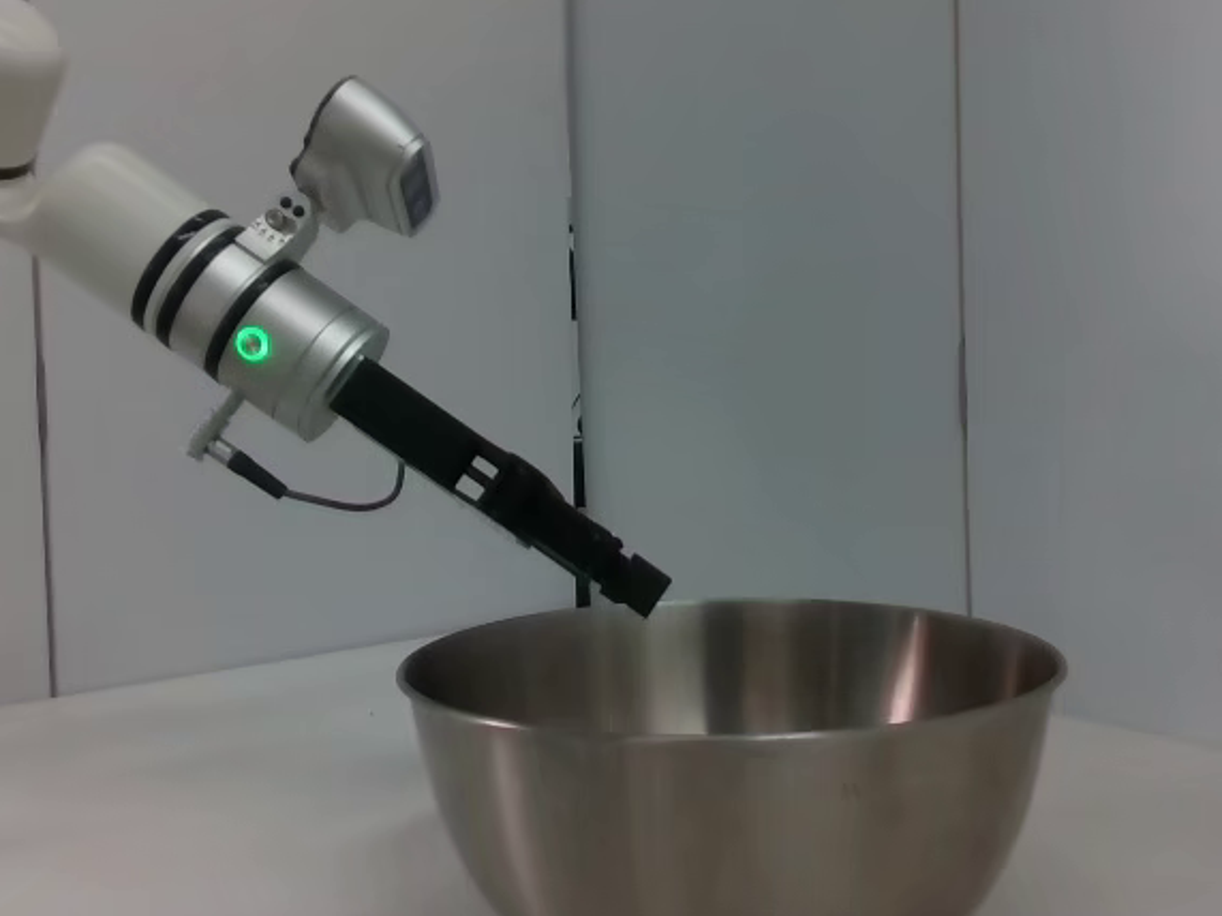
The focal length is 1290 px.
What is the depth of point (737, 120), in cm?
90.7
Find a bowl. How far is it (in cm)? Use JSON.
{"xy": [707, 767], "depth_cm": 34.3}
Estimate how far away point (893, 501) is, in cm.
80.0
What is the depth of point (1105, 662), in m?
0.681
